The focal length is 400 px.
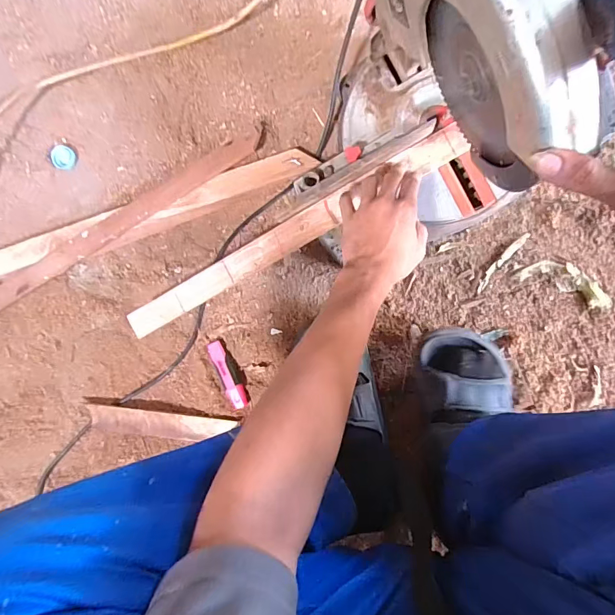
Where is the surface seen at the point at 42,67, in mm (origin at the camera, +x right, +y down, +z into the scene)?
(-385, -350, 589)

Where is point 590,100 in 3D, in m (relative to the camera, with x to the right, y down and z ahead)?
(0.170, -0.124, 0.243)

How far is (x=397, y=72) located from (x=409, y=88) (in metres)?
0.028

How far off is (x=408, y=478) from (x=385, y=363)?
14.8 centimetres

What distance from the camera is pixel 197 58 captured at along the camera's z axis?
57.5 centimetres

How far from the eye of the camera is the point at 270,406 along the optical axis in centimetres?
29.1

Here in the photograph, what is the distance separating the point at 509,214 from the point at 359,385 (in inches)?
11.69

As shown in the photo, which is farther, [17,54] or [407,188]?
[17,54]

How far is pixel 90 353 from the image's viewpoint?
0.631 metres

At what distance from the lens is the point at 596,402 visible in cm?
50.1

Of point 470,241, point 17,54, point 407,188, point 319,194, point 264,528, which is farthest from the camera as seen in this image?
point 17,54

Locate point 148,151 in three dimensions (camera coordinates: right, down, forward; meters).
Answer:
(-0.234, -0.229, 0.594)

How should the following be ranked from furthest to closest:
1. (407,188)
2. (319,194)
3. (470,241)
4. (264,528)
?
(470,241) → (319,194) → (407,188) → (264,528)

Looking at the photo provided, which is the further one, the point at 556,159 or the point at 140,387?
the point at 140,387

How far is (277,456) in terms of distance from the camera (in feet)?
0.872

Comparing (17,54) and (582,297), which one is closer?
(582,297)

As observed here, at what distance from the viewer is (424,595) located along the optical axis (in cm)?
33.9

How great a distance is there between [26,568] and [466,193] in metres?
0.532

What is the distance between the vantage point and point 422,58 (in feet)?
1.247

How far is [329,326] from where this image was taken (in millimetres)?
340

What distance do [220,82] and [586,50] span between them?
0.480 m

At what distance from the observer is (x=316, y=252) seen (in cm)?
56.4

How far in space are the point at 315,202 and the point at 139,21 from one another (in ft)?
1.254
